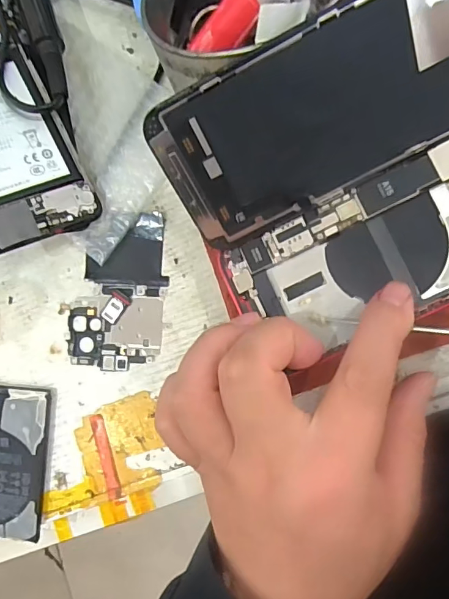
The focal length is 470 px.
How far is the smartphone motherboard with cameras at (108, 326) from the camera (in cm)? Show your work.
Edges: (66, 325), (165, 325)
Physical span ≈ 5.7 cm
Span in the image = 165 - 66 = 99 px
Distance from the camera = focal length * physical span / span in the image = 470 * 5.7 / 99 = 27.1 cm
